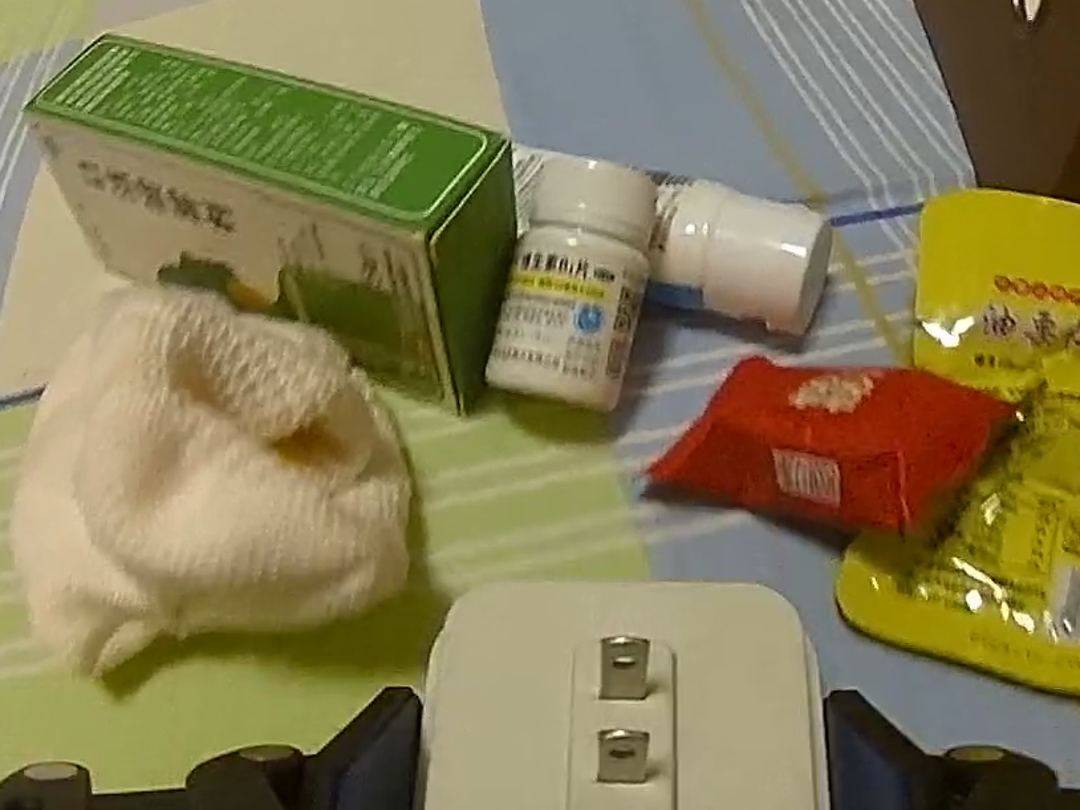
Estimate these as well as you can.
Q1. Sweeping your eyes across the image from left to right, which do you reach first, the white plug located at (x=625, y=764) or the white cloth ball located at (x=211, y=473)?
A1. The white cloth ball.

Q2. For a person standing where the camera is and facing the same way, which hand, right or left, is farther from the red packet located at (x=836, y=448)?
A2. Left.

Q3. Cutting a strip off one side of this photo to lose the red packet located at (x=836, y=448) but keep the white plug located at (x=625, y=764), which side should I cut, left or right?
A3. Right.

Q4. If you kept only the pixel columns with index below width / 2, would the yellow snack bag located at (x=1048, y=448) still be visible?
A4. No.

